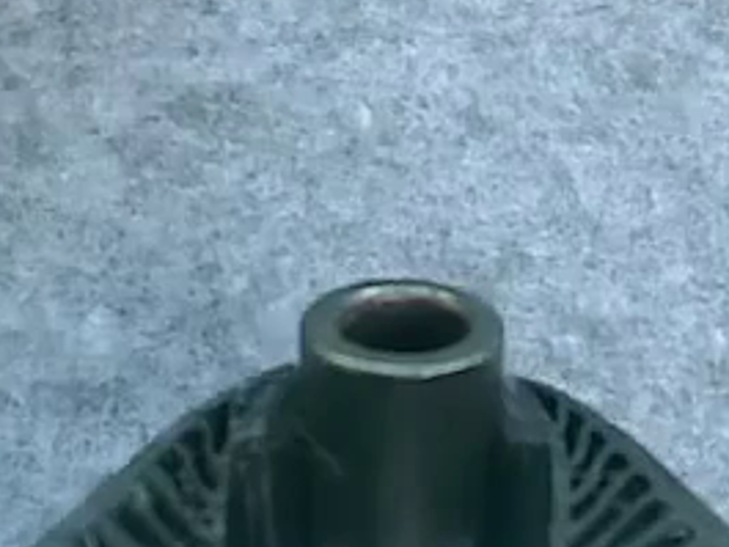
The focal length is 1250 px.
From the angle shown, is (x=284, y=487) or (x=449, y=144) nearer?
(x=284, y=487)

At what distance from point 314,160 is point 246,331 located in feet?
0.089

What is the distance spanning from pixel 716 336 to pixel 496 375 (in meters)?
0.073

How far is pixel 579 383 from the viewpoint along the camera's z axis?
175 mm

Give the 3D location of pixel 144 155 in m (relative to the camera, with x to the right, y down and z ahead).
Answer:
(-0.033, -0.018, 0.192)

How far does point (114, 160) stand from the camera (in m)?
0.193

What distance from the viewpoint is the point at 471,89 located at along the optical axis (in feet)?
0.616

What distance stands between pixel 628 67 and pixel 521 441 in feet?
0.295

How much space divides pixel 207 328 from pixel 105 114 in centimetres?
3.8

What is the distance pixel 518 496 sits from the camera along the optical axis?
0.114m

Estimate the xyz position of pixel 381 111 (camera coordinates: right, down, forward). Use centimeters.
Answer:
(0.2, -2.5, 18.9)

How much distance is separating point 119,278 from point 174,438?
78 millimetres

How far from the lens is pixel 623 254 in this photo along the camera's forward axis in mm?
178

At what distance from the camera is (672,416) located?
0.564ft

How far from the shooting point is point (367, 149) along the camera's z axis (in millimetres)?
188

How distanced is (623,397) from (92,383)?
0.075m

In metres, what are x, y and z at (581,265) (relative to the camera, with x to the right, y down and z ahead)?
(0.031, -0.001, 0.179)

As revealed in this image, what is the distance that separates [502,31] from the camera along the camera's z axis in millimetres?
189

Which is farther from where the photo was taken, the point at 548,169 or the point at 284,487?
the point at 548,169

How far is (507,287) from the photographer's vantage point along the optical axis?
0.589ft
